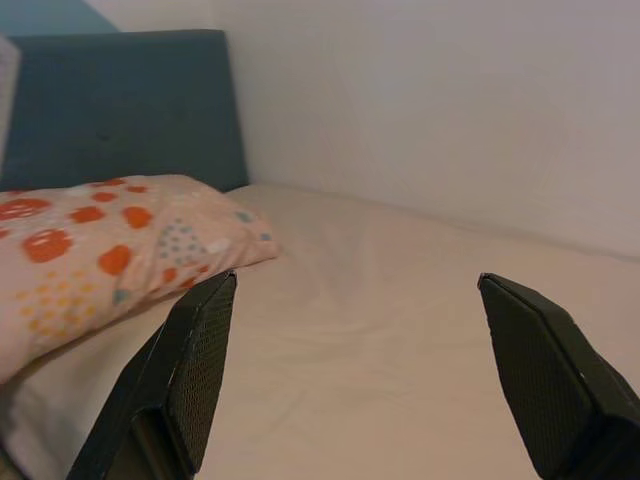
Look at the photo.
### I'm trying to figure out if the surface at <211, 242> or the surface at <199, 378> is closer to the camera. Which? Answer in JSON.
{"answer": "surface at <199, 378>"}

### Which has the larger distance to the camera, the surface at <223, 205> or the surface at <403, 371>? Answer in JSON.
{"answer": "surface at <223, 205>"}

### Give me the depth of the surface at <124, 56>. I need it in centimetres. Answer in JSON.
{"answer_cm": 91.3}

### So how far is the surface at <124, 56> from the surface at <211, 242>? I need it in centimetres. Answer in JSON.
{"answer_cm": 48.8}

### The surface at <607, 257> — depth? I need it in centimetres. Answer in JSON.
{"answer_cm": 80.6}

